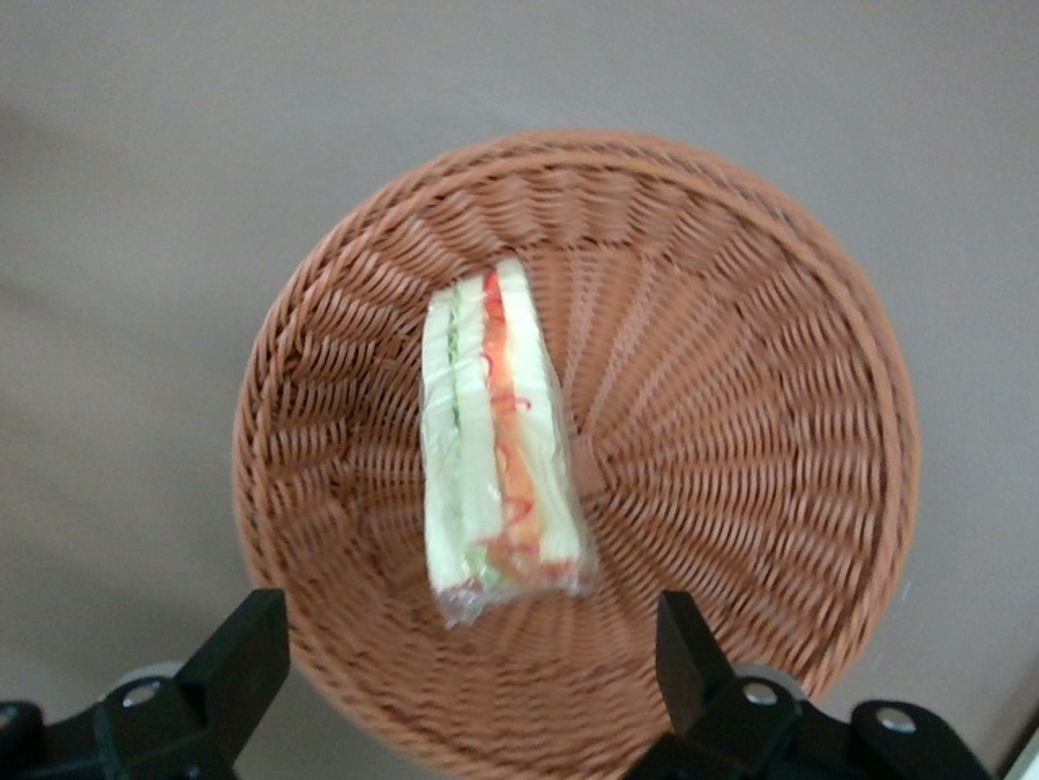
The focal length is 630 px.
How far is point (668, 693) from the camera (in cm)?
13.4
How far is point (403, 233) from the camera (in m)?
0.26
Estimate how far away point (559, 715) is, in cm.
30.8
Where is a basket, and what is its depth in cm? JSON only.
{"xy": [726, 358], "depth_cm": 29.9}
